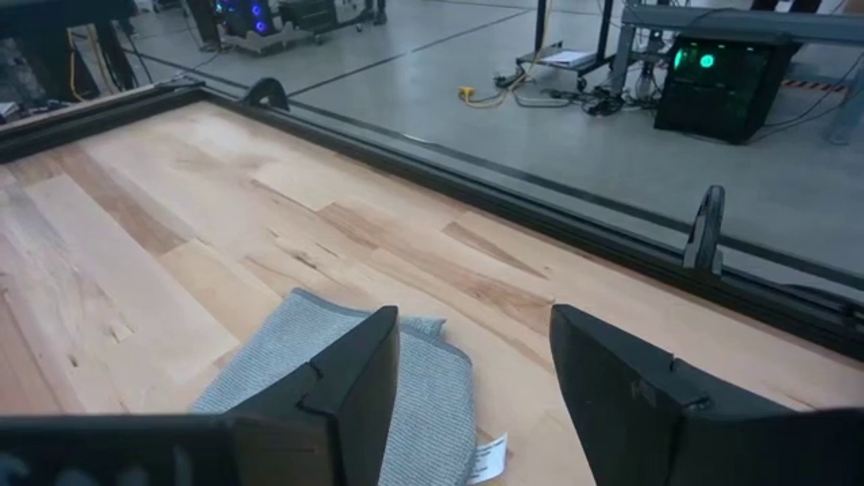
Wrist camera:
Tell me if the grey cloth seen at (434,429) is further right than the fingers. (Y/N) N.
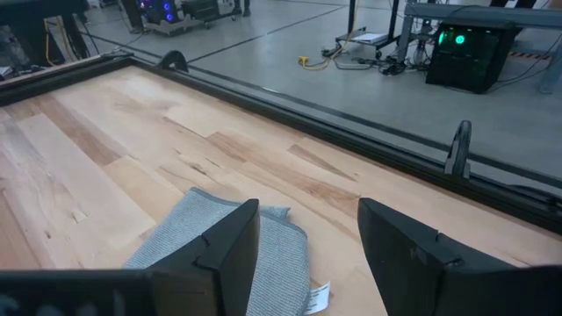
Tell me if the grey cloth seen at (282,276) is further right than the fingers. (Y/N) N.
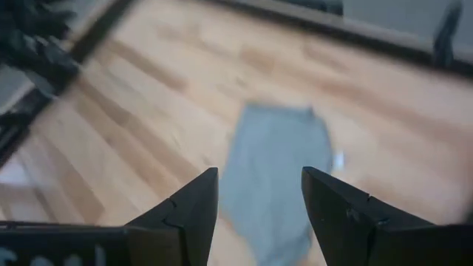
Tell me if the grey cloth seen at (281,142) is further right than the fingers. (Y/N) Y.
